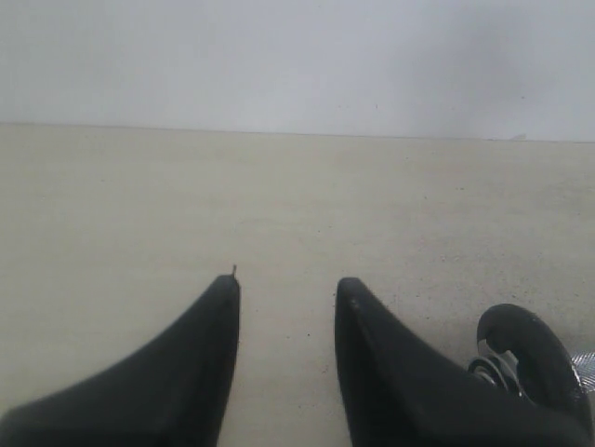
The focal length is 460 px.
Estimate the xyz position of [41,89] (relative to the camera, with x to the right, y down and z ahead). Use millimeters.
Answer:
(-336, -149, 611)

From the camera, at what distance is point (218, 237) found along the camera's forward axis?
449mm

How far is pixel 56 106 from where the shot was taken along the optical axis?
2.055 feet

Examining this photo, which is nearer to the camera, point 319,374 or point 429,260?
point 319,374

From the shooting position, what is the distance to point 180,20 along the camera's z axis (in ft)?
1.855

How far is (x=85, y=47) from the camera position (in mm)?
580

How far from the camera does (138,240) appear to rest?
440 millimetres

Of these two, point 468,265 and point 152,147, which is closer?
point 468,265

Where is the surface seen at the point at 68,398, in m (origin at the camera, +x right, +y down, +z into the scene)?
(-0.031, 0.027, 0.063)

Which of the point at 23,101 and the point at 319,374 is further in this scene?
the point at 23,101

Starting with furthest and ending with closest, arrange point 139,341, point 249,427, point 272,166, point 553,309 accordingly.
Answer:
1. point 272,166
2. point 553,309
3. point 139,341
4. point 249,427

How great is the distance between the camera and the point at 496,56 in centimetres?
60.7

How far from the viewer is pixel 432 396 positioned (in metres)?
0.067

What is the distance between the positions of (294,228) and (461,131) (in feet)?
1.127

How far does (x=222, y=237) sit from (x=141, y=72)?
11.22 inches

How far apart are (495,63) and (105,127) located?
0.540 meters

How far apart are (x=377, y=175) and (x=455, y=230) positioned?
12.8 cm

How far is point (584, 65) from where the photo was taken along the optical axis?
0.618 metres

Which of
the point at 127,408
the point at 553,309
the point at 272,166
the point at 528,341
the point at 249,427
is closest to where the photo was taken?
the point at 127,408

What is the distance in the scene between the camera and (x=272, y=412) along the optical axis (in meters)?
0.297

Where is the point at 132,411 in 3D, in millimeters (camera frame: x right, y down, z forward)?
(-21, 27, 60)

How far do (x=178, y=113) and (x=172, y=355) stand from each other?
1.952 ft

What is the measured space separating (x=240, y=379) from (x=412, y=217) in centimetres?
26.5
